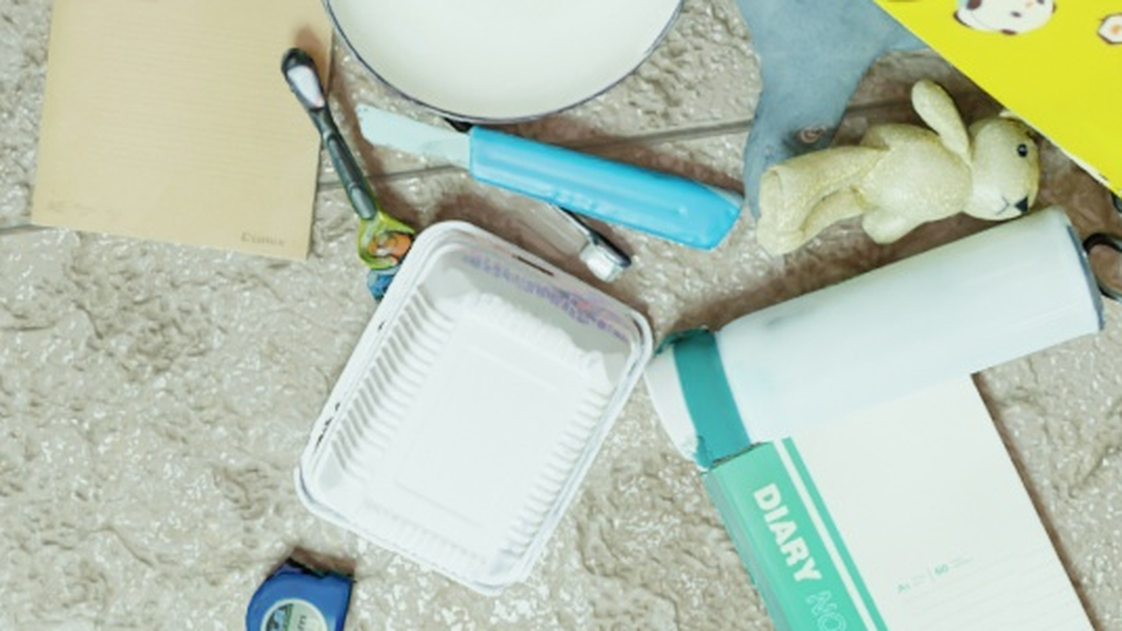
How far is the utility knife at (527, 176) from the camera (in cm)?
97.9
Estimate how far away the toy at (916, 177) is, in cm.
94.1
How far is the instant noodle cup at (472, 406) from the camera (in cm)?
97.7
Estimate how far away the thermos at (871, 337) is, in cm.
96.5
